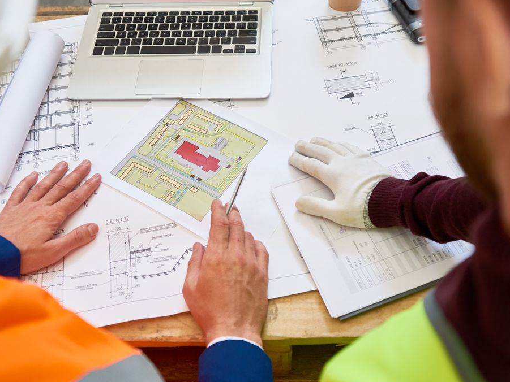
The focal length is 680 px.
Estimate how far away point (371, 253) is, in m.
1.049
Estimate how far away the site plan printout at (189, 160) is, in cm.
120.0
